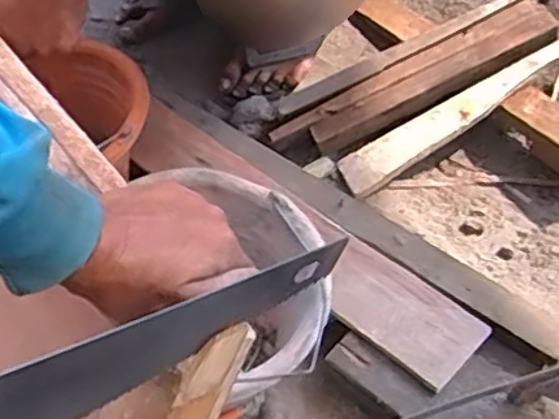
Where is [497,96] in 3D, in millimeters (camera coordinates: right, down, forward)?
(279, -144, 966)

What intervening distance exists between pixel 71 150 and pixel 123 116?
0.447 m

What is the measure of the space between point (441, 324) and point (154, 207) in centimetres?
44.8

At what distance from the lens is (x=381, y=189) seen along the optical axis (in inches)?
38.26

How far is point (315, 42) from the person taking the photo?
3.667 ft

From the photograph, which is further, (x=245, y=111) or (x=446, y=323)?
(x=245, y=111)

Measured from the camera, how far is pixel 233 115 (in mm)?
1052

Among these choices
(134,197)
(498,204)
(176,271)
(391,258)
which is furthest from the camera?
(498,204)

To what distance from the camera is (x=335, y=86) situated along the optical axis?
0.991 m

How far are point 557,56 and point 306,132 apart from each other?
33.4 cm

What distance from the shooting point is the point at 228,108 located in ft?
3.489

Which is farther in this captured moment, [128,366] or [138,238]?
[138,238]

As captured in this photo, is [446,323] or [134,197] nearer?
[134,197]

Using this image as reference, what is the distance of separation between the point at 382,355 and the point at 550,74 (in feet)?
1.534

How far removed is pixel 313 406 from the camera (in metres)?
0.795

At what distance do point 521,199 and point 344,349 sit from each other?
0.338 meters

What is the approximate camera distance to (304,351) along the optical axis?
65.8 cm

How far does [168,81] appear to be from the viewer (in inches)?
44.25

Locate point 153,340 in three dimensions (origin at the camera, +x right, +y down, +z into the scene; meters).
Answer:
(-0.059, 0.061, 0.350)

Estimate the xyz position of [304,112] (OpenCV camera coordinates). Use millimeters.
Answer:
(33, -128, 988)

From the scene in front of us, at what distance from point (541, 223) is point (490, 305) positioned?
17.2cm

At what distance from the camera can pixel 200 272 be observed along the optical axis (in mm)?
389

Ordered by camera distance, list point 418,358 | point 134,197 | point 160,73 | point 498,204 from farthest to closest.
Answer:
point 160,73
point 498,204
point 418,358
point 134,197
